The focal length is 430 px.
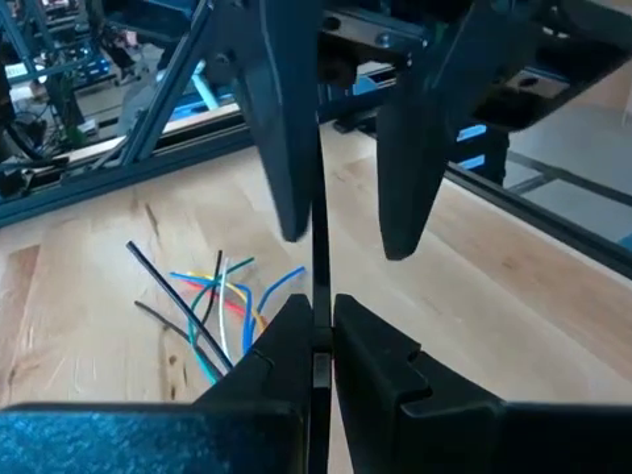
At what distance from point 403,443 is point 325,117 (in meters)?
0.447

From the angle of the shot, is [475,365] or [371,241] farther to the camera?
[371,241]

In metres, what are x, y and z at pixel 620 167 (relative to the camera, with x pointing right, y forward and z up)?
(1.302, 1.941, 0.297)

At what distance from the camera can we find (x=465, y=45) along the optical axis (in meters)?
0.133

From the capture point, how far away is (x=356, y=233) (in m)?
0.295

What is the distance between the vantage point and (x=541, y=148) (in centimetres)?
218.6

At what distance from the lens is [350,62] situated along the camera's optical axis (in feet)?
0.562

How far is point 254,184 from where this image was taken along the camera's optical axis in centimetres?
38.4

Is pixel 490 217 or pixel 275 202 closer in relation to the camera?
pixel 275 202

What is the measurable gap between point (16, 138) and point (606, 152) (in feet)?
7.716

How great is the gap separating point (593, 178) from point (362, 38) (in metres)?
2.096

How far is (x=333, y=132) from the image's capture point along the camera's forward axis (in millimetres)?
456

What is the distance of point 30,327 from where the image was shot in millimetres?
259

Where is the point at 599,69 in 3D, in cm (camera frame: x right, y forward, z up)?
(10.0, 16.0, 6.0)

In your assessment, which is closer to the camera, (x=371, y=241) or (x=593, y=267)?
(x=593, y=267)

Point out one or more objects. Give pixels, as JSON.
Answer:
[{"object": "thin ziptie strip", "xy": [316, 292]}]

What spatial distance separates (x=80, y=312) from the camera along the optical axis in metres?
0.264

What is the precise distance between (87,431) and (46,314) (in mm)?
286
